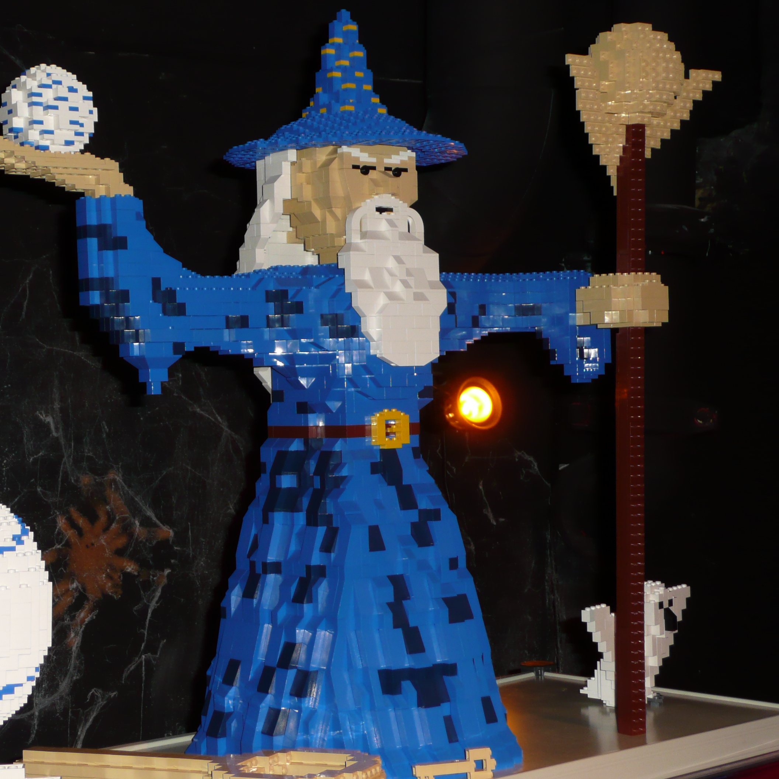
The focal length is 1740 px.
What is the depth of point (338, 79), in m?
1.34
